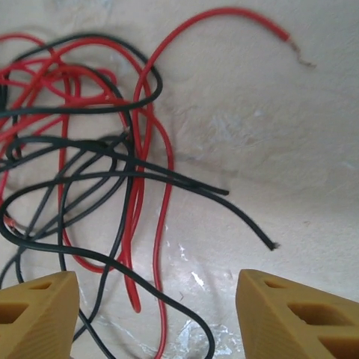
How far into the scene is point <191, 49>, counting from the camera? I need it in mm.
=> ~158mm
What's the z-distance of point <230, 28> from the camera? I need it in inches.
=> ~6in
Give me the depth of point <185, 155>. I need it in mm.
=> ~165mm
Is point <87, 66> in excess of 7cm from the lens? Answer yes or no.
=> yes
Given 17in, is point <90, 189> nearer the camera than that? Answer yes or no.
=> yes
